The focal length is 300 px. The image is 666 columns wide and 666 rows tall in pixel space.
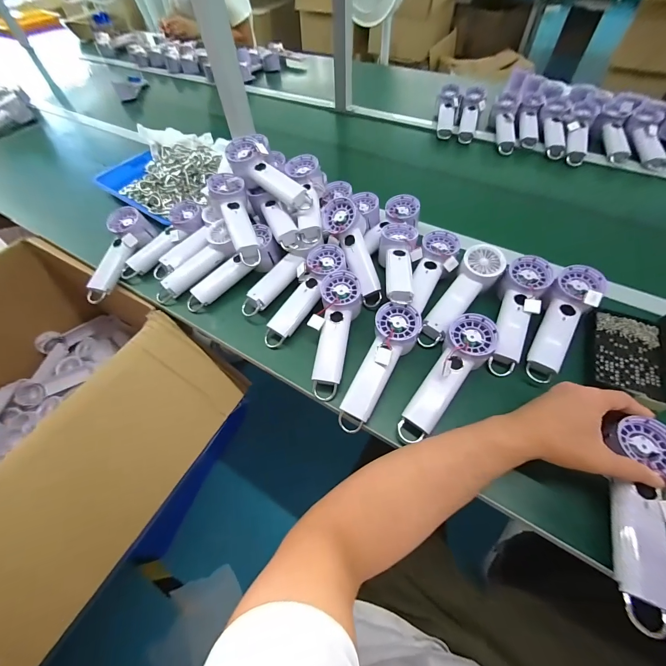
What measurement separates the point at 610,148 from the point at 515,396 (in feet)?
2.54

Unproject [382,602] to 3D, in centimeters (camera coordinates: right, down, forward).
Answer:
(6.6, 36.1, 40.7)

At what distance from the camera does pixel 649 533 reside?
11.67 inches

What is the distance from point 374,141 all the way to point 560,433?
3.524ft

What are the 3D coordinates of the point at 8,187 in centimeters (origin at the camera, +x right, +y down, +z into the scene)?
(-122.6, -55.1, 114.9)

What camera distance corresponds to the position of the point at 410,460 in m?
0.35

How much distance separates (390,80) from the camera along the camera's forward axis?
155.6 centimetres

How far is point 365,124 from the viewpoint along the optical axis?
1.02 meters

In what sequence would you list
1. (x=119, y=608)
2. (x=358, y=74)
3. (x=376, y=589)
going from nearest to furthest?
(x=376, y=589) < (x=119, y=608) < (x=358, y=74)

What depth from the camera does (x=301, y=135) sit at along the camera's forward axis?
3.643 feet

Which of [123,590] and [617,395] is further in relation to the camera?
[123,590]

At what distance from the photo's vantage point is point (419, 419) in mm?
385

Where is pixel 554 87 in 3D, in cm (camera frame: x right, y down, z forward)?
(63.6, -70.4, 87.2)

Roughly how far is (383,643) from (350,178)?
1.27 meters

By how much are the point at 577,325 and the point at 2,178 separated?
5.962 feet

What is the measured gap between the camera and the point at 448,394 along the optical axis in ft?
1.30

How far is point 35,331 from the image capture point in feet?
2.86

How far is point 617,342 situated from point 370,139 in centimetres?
96.1

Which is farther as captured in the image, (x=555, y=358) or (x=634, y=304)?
(x=634, y=304)

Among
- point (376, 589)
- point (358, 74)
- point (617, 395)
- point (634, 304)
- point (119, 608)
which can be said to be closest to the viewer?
point (617, 395)

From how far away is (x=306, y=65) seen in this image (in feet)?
4.12

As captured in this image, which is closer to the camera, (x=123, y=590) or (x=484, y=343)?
(x=484, y=343)

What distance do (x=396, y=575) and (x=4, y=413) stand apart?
3.160 ft
